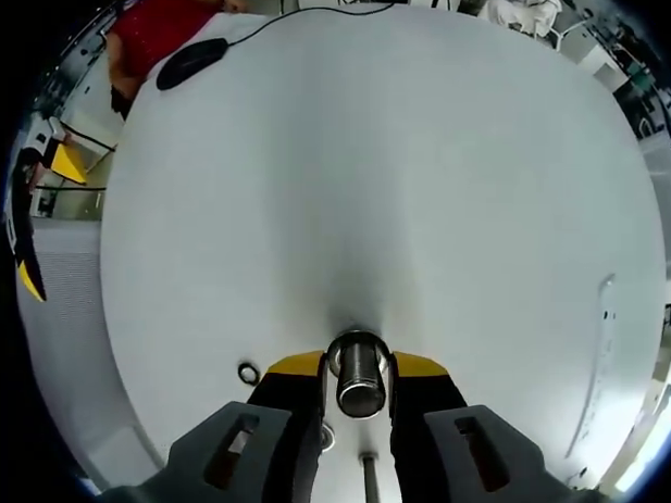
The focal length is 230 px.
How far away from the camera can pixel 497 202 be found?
14.1 cm

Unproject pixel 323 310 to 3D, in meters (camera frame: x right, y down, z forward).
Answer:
(-0.008, 0.037, 0.144)

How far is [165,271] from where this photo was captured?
0.158 meters

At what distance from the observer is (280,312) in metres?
0.146

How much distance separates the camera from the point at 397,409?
6.4cm

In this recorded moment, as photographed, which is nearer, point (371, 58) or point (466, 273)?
point (466, 273)

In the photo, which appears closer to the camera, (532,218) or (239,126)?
(532,218)

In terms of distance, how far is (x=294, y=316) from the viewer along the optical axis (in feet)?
0.476

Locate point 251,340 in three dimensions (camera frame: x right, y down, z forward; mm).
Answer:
(-59, 62, 146)

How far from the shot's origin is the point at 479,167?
0.145 metres

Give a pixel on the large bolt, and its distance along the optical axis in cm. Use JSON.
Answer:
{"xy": [360, 377], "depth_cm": 8.0}

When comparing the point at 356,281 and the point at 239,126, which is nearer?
the point at 356,281

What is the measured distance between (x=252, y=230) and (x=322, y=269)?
5.6 cm

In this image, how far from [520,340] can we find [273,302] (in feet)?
0.622

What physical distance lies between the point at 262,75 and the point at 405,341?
26.6cm

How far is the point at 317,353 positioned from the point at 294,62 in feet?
0.823

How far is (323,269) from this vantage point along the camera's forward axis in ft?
0.482

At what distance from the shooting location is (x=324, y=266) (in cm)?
14.7
